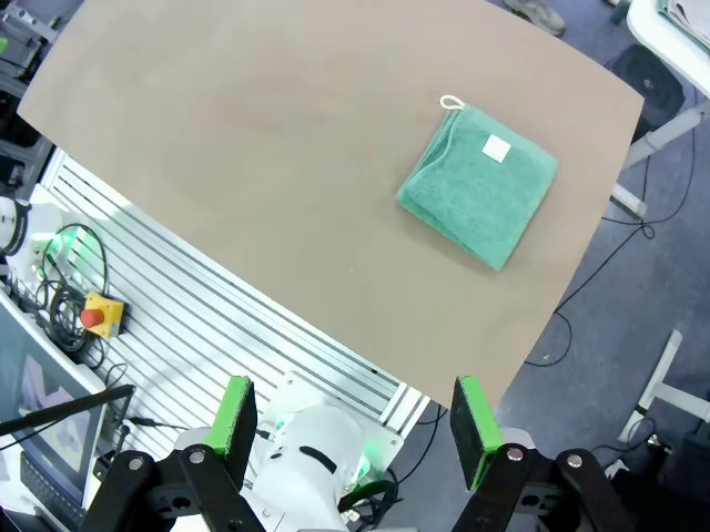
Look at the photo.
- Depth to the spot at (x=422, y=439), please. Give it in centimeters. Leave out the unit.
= 142
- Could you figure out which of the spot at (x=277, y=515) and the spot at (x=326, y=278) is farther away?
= spot at (x=326, y=278)
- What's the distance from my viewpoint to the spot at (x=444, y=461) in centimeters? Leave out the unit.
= 140
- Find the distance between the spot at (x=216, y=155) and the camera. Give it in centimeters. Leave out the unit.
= 58
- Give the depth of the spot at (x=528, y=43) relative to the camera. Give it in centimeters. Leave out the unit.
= 53
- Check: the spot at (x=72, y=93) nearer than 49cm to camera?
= no
